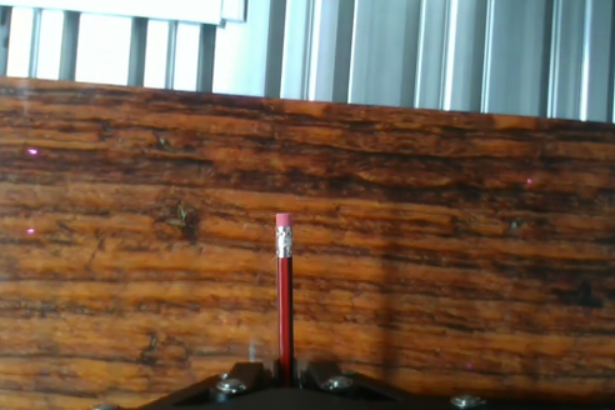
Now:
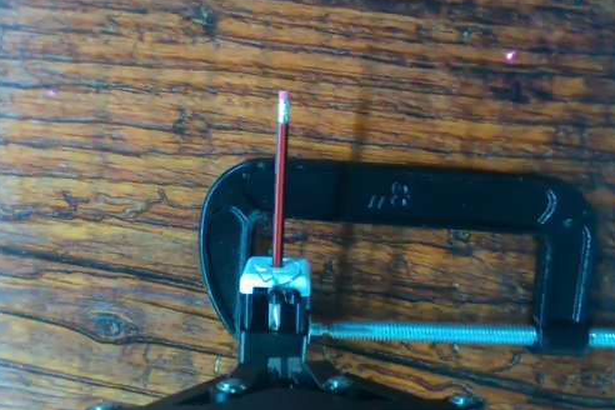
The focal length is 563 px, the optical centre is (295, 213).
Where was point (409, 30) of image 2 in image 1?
[442, 223]
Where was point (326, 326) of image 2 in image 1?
out of view
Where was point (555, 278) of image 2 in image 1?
out of view
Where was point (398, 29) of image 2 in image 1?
[427, 222]
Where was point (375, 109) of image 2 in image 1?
[406, 321]
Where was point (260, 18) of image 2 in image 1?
[253, 215]
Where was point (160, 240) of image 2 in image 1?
out of view
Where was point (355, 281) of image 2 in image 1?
out of view
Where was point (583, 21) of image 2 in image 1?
out of view
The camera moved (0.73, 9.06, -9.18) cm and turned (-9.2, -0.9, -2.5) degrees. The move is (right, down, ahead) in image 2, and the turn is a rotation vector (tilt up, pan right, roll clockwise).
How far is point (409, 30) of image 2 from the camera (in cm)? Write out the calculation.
Match in image 1: (442, 223)
Lens distortion: small
Corrected for the turn = (442, 223) rotated by (9.2, 0.9, 2.5) degrees = (454, 139)
Parallax in y = 139 - 30 = 109 px
Pixels from centre = 139 - 213 = -74 px
Depth = (focal length × move down - pixels from centre × move ahead) / parallax = (563 × 9.06 - (-74) × (-9.18)) / 109 = (5100.78 - 679.32) / 109 = 4421.46 / 109 = 40.6 cm
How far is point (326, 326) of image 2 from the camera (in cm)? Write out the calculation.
Match in image 1: out of view, so can't triangulate
Depth by eye ≈ 44.1 cm
